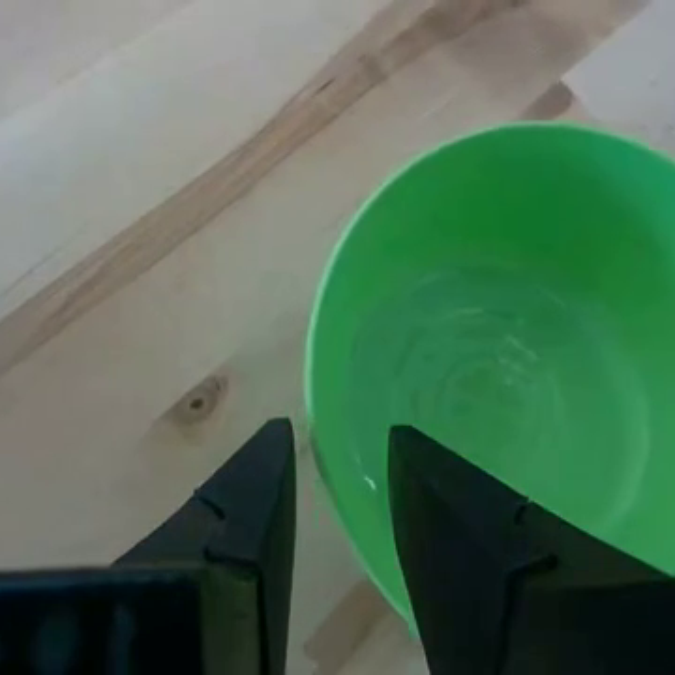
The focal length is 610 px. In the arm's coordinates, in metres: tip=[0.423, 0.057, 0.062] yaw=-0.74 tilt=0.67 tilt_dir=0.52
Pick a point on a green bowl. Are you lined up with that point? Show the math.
Green bowl: pixel (561, 319)
Spot straight below the gripper: (291, 469)
Offset right in the picture ≈ 0.074 m
Offset up in the picture ≈ 0.041 m
Picture right, in the arm's axes = (cos(yaw), sin(yaw)) = (cos(-0.74), sin(-0.74)) = (0.738, -0.674)
Picture up, in the arm's axes = (-sin(yaw), cos(yaw)) = (0.674, 0.738)
Move = offset right × picture right + offset up × picture up = 0.074 × (0.738, -0.674) + 0.041 × (0.674, 0.738) = (0.082, -0.020) m
New position = tip + move = (0.423, 0.057) + (0.082, -0.020) = (0.505, 0.037) m
Length of the move = √(0.082² + (-0.020)²) = 0.084 m
Lined up (within 0.02 m)? 0.084 ≥ 0.02, so no
